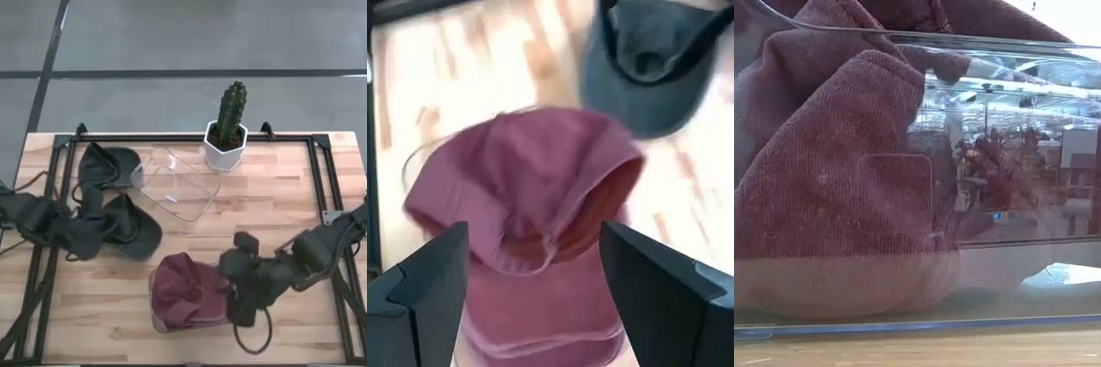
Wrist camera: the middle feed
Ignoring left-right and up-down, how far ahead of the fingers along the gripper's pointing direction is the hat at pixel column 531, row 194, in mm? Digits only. 179
